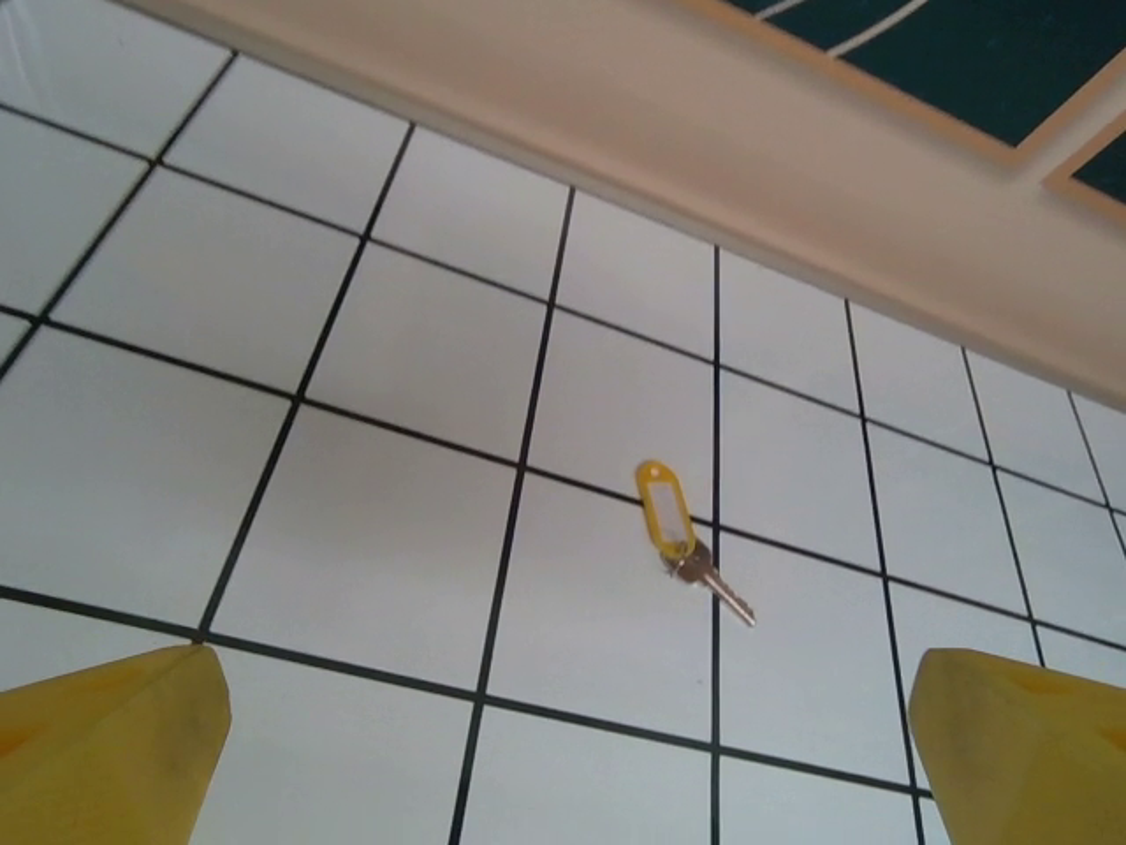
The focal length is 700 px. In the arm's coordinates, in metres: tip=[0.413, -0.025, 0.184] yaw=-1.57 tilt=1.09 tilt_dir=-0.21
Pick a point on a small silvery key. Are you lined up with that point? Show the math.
Small silvery key: pixel (716, 578)
Going straight down, the gripper lands at: (369, 801)
Offset right in the image ≈ 0.142 m
Offset up in the image ≈ 0.097 m
Image right, in the arm's axes = (cos(yaw), sin(yaw)) = (cos(-1.57), sin(-1.57)) = (0.001, -1.000)
Image up, in the arm's axes = (-sin(yaw), cos(yaw)) = (1.000, 0.001)
Move = offset right × image right + offset up × image up = 0.142 × (0.001, -1.000) + 0.097 × (1.000, 0.001) = (0.097, -0.142) m
Goal = tip + move = (0.413, -0.025) + (0.097, -0.142) = (0.510, -0.167) m
Distance to move = √(0.097² + (-0.142)²) = 0.172 m
Lined up (within 0.02 m)? 0.172 ≥ 0.02, so no
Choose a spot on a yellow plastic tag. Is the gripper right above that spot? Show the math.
Yellow plastic tag: pixel (662, 513)
Going straight down, the gripper lands at: (369, 801)
Offset right in the image ≈ 0.116 m
Offset up in the image ≈ 0.125 m
Image right, in the arm's axes = (cos(yaw), sin(yaw)) = (cos(-1.57), sin(-1.57)) = (0.001, -1.000)
Image up, in the arm's axes = (-sin(yaw), cos(yaw)) = (1.000, 0.001)
Move = offset right × image right + offset up × image up = 0.116 × (0.001, -1.000) + 0.125 × (1.000, 0.001) = (0.125, -0.116) m
Goal = tip + move = (0.413, -0.025) + (0.125, -0.116) = (0.538, -0.141) m
Distance to move = √(0.125² + (-0.116)²) = 0.171 m
Lined up (within 0.02 m)? 0.171 ≥ 0.02, so no
